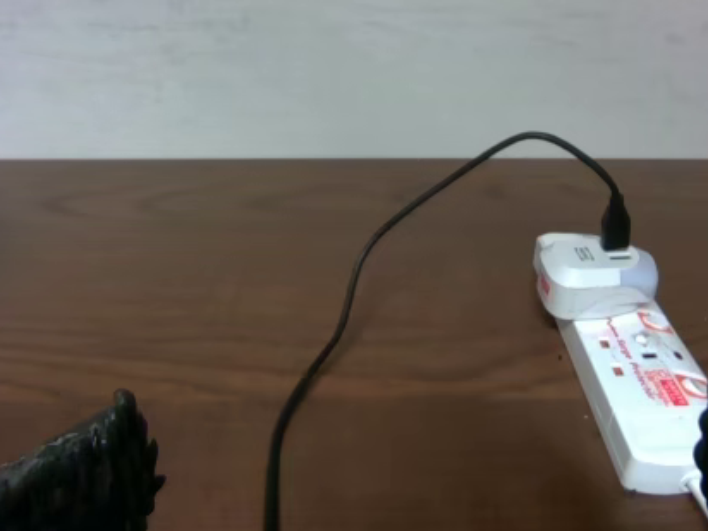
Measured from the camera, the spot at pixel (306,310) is 39.7 cm away.
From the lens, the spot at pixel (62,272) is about 45.4 cm away.
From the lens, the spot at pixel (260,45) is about 55.8 cm away.
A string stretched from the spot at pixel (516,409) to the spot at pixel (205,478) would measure 16.8 cm.
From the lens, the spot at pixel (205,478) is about 28.8 cm away.
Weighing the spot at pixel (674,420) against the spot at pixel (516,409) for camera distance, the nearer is the spot at pixel (674,420).
